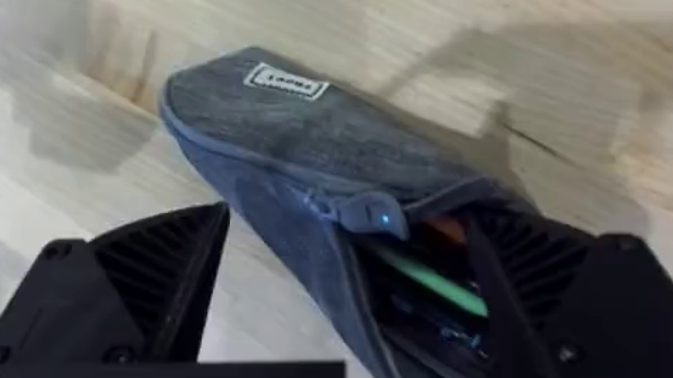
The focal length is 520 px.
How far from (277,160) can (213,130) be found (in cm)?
3.4

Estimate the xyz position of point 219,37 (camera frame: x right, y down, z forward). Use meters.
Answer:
(-0.066, -0.086, 0.290)

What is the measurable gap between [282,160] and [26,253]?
241 mm

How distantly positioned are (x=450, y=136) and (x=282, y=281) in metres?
0.129

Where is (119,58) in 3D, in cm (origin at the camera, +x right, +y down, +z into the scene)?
(-13.1, -7.9, 30.9)

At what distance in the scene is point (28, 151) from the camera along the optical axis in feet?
1.116

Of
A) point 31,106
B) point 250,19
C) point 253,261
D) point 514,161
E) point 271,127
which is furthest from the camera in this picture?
point 31,106

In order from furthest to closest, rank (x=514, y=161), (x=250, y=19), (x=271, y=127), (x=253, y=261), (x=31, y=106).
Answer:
(x=31, y=106) → (x=253, y=261) → (x=250, y=19) → (x=514, y=161) → (x=271, y=127)

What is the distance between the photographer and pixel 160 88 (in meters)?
0.306

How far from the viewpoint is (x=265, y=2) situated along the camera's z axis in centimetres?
27.9

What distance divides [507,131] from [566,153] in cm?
3.0

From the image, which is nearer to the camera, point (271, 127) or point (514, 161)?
point (271, 127)

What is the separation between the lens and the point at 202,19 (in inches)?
11.44

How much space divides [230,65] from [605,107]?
0.609 ft

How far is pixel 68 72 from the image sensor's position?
12.64 inches

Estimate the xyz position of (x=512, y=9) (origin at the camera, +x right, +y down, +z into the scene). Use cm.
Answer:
(8.5, -8.7, 24.6)

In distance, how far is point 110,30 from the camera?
308mm

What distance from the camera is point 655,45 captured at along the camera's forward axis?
23.3 cm

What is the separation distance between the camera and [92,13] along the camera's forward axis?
1.014ft

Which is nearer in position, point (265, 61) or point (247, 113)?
point (247, 113)

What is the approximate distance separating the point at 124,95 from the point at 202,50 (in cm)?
6.0

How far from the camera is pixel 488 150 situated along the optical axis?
10.28 inches

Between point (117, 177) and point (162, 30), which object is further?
point (117, 177)
